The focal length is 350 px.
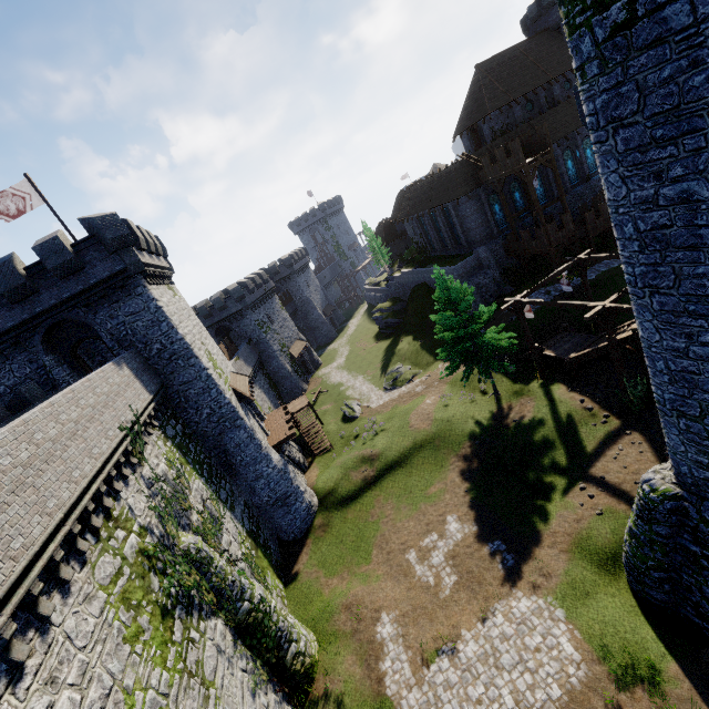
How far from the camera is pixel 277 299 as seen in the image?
5438cm

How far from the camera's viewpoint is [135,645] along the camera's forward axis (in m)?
9.59

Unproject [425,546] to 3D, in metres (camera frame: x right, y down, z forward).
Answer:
(3.96, 10.65, 19.64)

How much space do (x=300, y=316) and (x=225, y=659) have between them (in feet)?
188

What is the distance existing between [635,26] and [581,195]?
4370 centimetres

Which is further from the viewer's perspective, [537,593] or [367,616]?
[367,616]

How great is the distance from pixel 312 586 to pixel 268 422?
12733 mm

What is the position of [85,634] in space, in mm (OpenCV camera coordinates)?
(-6447, 6713, 8508)

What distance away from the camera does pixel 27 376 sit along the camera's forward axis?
1941cm

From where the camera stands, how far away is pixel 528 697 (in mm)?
12109

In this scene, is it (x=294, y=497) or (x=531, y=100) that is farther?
(x=531, y=100)

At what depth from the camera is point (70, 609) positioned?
27.9 ft

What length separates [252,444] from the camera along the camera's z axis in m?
23.7

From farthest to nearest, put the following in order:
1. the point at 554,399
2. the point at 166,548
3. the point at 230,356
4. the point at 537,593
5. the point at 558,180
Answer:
the point at 230,356 → the point at 558,180 → the point at 554,399 → the point at 537,593 → the point at 166,548

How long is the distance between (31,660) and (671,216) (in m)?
15.5

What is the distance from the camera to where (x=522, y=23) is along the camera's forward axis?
45.2 metres

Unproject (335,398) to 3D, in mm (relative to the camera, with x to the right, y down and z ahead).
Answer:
(-2374, 5358, 43406)

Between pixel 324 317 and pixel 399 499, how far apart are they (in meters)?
46.9

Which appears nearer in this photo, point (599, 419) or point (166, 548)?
point (166, 548)

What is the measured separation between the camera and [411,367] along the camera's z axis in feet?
133

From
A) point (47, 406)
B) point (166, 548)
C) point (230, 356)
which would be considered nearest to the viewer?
point (47, 406)

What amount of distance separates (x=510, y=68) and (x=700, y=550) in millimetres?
50514

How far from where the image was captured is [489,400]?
90.3 feet
